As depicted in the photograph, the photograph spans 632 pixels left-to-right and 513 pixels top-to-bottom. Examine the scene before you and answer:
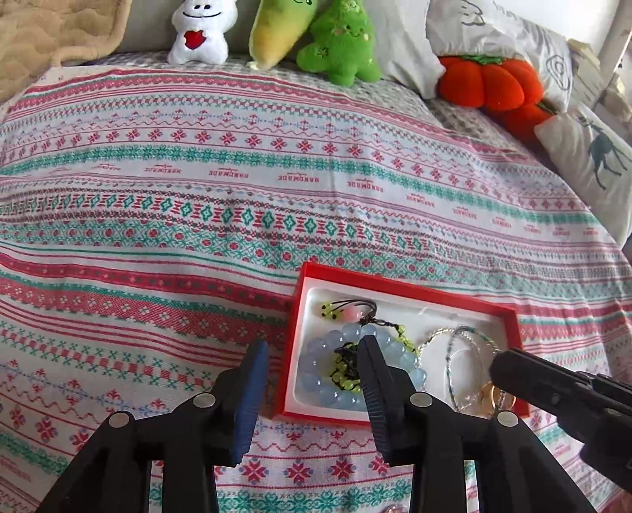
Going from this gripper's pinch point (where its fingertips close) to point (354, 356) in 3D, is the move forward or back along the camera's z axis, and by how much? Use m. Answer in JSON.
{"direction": "forward", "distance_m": 0.033}

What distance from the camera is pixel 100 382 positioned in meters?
0.131

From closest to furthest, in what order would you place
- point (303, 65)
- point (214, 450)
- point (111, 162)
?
point (214, 450) < point (111, 162) < point (303, 65)

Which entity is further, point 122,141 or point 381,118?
point 381,118

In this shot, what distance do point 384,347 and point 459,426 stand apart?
0.351ft

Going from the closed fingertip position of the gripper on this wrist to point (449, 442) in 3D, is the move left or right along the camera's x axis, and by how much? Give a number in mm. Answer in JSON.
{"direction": "right", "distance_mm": 35}

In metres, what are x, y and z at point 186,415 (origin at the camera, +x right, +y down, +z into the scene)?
(-0.038, 0.045, 0.069)

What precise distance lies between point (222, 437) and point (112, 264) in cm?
18.0

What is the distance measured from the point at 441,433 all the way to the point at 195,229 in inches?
8.48

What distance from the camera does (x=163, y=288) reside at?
0.603 feet

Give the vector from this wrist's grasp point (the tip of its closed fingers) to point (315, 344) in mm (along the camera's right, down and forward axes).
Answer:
(0, 14, 35)

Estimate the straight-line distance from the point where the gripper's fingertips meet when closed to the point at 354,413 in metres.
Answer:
0.057

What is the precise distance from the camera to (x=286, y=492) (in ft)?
0.451

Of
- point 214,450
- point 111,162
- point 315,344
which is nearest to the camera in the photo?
point 214,450

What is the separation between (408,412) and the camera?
7.4 cm

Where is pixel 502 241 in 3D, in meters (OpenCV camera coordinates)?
(0.246, -0.030, 0.314)

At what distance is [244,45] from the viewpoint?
451mm

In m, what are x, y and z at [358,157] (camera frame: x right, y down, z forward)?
(0.048, -0.121, 0.303)

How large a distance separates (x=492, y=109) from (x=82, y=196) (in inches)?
40.90

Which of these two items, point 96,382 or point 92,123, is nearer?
point 96,382

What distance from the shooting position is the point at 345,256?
0.787ft

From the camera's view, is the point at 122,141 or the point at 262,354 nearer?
the point at 262,354

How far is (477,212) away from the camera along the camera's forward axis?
12.73 inches

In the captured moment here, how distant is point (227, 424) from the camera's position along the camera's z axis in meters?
0.070

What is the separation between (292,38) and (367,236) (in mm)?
473

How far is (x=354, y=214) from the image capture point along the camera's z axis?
26.4cm

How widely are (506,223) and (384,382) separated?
1.187ft
